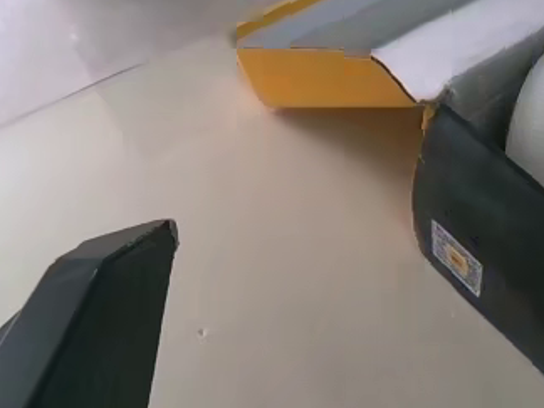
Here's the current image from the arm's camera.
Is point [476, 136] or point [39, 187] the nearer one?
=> point [476, 136]
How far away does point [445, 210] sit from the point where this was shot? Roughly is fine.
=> 216 mm
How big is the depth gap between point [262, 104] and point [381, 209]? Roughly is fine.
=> 54 mm
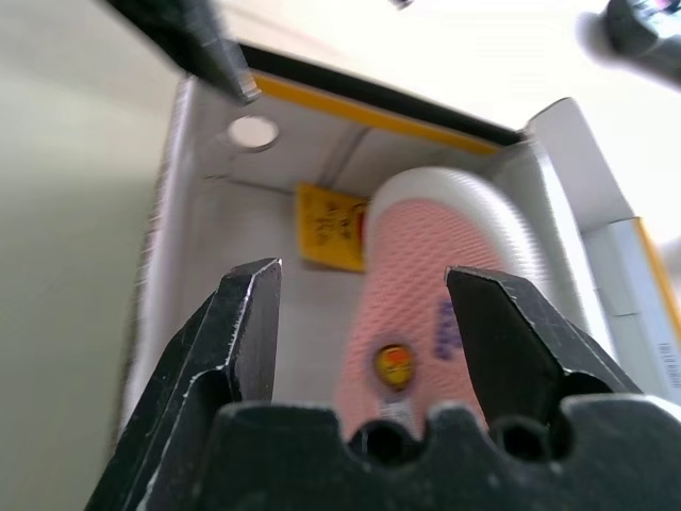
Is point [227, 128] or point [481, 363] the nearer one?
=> point [481, 363]
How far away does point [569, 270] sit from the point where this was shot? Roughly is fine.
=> 137 mm
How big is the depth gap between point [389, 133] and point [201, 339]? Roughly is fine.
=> 96 mm
